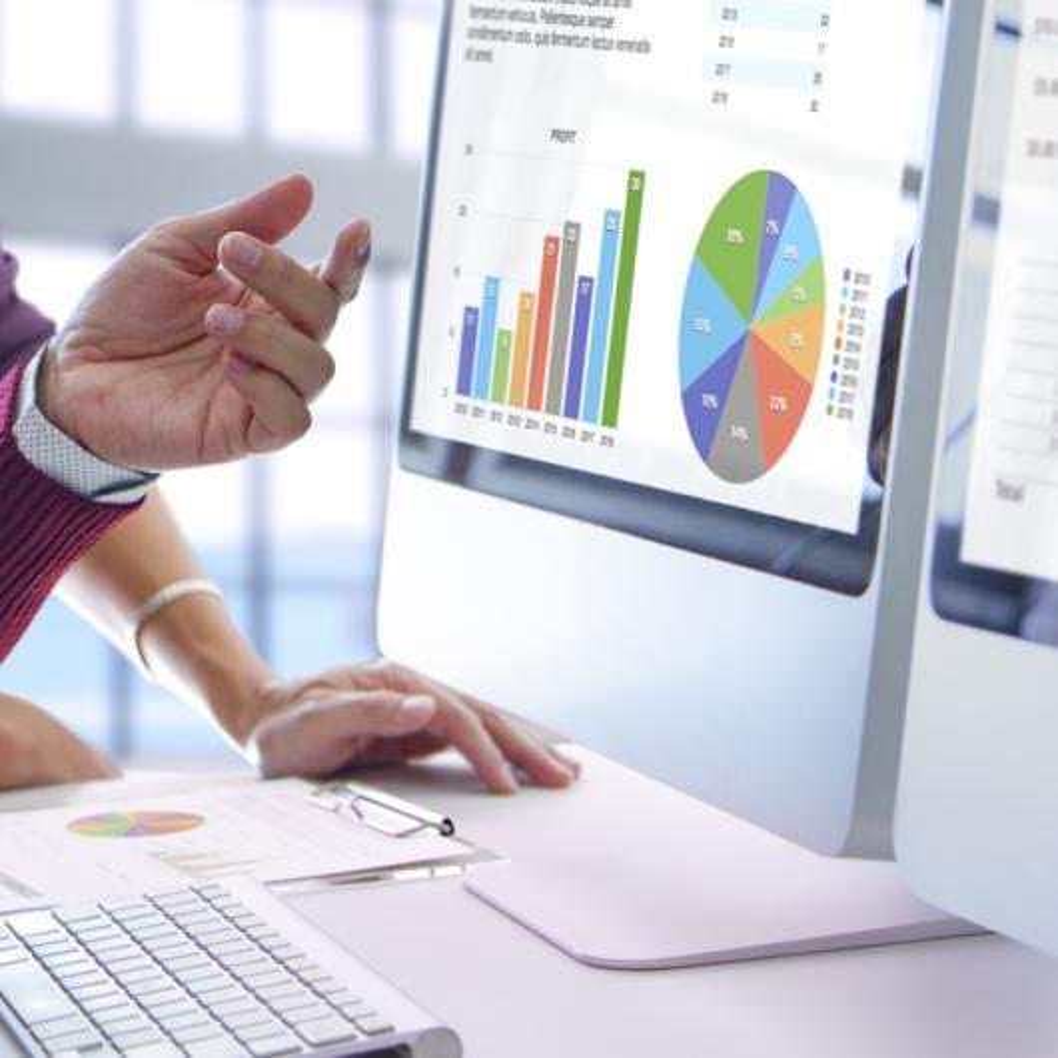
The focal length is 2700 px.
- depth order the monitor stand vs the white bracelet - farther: white bracelet
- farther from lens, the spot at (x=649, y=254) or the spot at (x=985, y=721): spot at (x=649, y=254)
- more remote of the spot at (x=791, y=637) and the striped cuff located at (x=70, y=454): striped cuff located at (x=70, y=454)
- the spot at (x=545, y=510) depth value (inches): 45.4
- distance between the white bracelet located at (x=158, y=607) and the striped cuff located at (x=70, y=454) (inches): 10.5
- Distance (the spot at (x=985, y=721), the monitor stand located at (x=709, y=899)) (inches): 8.7
